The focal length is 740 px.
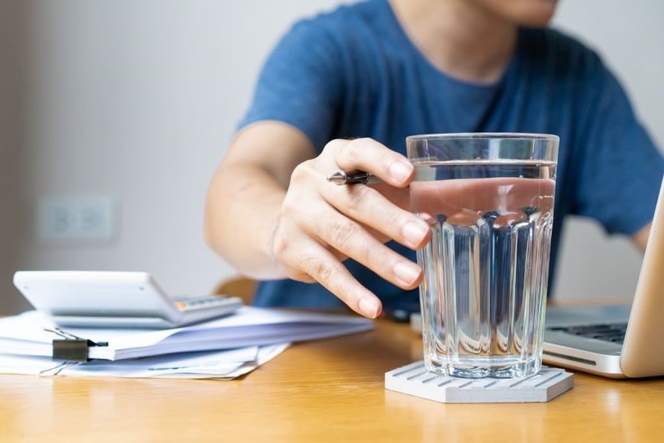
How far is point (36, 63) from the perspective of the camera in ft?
5.75

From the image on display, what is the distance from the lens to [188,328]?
25.8 inches

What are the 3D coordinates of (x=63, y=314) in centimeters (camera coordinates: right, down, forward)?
(-26, 9, 71)

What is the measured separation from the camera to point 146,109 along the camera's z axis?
5.87 ft

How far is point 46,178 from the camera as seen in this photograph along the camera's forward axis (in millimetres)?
1765

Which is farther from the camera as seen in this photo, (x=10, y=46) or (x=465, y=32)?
(x=10, y=46)

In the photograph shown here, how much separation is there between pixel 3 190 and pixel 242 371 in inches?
53.7

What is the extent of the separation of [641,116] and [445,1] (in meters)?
0.86

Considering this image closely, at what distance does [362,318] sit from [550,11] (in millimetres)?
633

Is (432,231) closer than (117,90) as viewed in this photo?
Yes

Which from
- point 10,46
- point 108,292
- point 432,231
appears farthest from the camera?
point 10,46

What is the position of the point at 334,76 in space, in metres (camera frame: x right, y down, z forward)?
(0.00, -0.25, 1.27)

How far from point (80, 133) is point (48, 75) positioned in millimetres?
153

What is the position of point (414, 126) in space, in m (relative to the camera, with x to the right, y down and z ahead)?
(0.15, -0.17, 1.36)

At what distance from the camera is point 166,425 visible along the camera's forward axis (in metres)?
0.45

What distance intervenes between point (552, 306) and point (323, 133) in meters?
0.44

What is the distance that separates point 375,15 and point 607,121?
1.67 feet

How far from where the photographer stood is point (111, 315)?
690 millimetres

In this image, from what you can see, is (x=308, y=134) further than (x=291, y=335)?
Yes

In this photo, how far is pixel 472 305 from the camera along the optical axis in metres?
0.53

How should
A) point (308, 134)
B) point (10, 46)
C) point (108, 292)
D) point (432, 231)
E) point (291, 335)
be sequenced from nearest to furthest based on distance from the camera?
point (432, 231), point (108, 292), point (291, 335), point (308, 134), point (10, 46)

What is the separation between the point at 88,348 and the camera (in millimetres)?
612

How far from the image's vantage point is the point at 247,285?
4.60 feet
